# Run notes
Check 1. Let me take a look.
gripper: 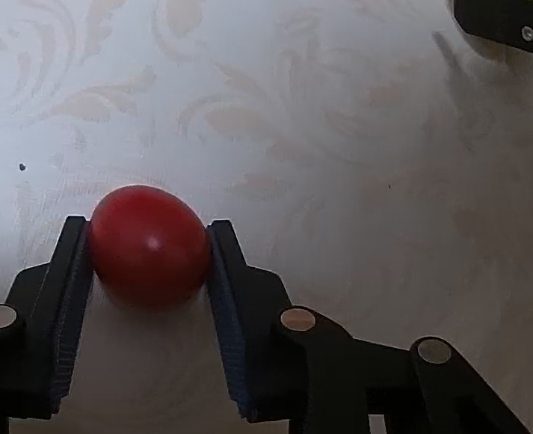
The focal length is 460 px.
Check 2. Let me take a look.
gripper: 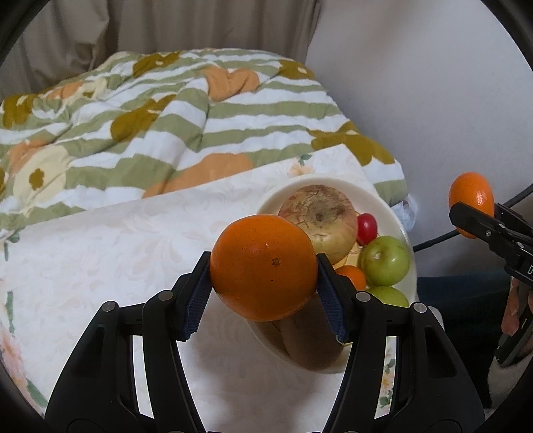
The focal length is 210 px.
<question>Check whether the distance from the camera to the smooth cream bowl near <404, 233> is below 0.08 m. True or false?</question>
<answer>false</answer>
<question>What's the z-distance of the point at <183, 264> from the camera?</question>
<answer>0.177 m</answer>
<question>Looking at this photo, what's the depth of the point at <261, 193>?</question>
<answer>0.237 m</answer>
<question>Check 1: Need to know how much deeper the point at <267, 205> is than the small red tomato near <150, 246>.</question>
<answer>0.044 m</answer>
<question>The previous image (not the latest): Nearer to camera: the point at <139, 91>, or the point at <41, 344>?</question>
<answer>the point at <41, 344></answer>
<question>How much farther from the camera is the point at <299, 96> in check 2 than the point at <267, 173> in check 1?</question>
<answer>0.510 m</answer>
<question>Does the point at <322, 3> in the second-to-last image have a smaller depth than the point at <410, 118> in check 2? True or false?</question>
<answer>true</answer>
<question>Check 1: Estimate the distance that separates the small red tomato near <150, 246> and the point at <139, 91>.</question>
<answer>0.060 m</answer>
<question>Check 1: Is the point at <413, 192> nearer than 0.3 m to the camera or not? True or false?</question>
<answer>true</answer>
